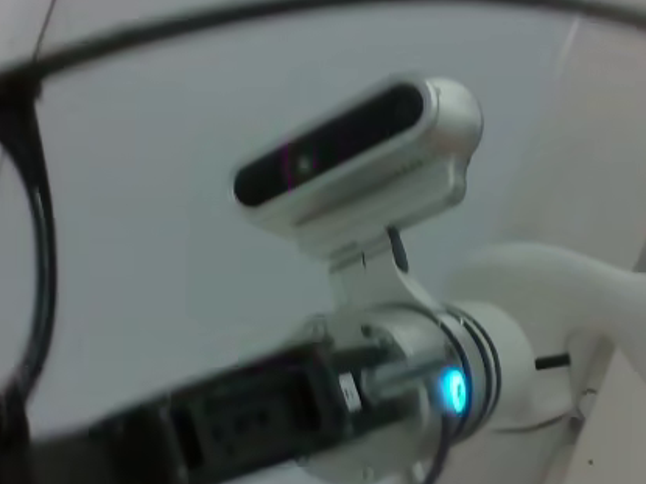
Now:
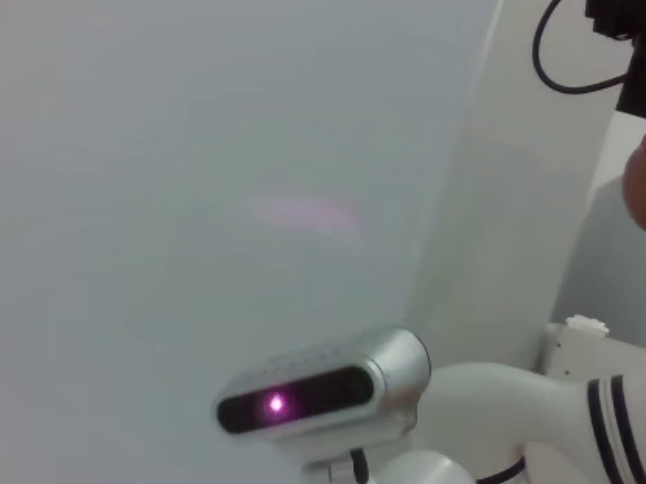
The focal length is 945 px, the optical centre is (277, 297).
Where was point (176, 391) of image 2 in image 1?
[248, 310]
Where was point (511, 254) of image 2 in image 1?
[591, 214]
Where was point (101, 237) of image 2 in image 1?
[184, 151]
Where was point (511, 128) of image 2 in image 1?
[602, 83]
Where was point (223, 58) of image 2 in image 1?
out of view
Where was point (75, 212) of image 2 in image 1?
[159, 125]
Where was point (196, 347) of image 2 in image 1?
[271, 268]
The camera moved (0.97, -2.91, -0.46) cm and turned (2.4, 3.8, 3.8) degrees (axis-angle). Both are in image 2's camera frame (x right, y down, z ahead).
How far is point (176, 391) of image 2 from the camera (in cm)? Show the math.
In image 1: (248, 310)
Lens distortion: small
Corrected for the turn = (248, 310) rotated by (-2.4, -3.8, -3.8) degrees = (187, 354)
Disparity in y = 354 - 391 = -37 px
Pixels from centre = 354 - 297 = 57 px
Depth = (focal length * move down - pixels from centre * move ahead) / disparity = (945 * (-2.91) - 57 * (-0.46)) / (-37) = (-2749.95 - (-26.22)) / (-37) = -2723.73 / (-37) = 73.6 cm
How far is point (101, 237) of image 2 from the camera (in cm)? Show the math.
In image 1: (184, 151)
Lens distortion: small
Corrected for the turn = (184, 151) rotated by (-2.4, -3.8, -3.8) degrees = (113, 199)
Disparity in y = 199 - 237 = -38 px
Pixels from centre = 199 - 297 = -98 px
Depth = (focal length * move down - pixels from centre * move ahead) / disparity = (945 * (-2.91) - (-98) * (-0.46)) / (-38) = (-2749.95 - 45.08) / (-38) = -2795.03 / (-38) = 73.6 cm
